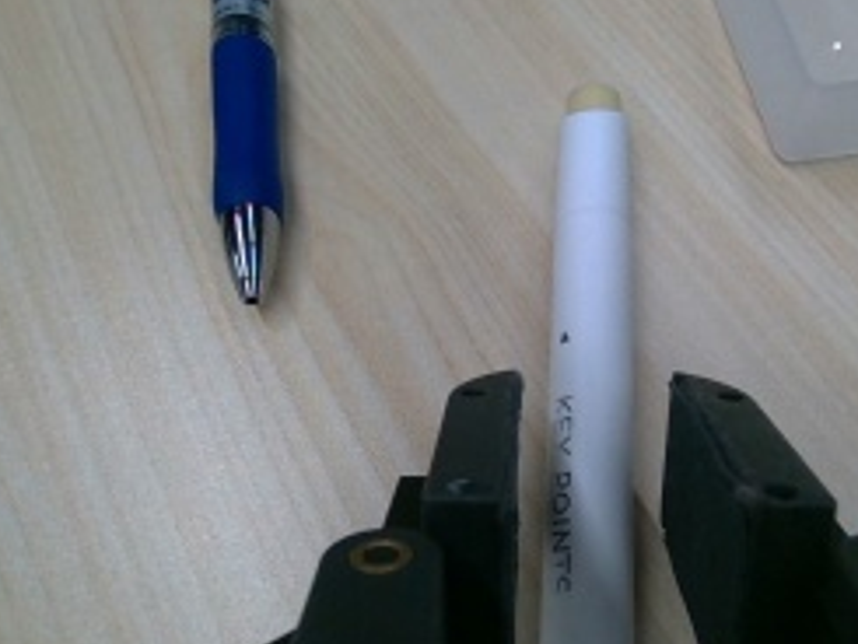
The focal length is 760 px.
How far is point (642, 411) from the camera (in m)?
0.11
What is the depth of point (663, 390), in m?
0.12
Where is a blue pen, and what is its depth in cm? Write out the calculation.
Location: (246, 141)
Edge pixels: (216, 131), (276, 130)
Span in the image = √((276 − 216)² + (131 − 130)²) = 60 px
Physical span ≈ 1.0 cm
Distance from the camera = focal length × physical span ÷ span in the image = 760 × 1.0 ÷ 60 = 12.7 cm
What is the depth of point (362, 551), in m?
0.07
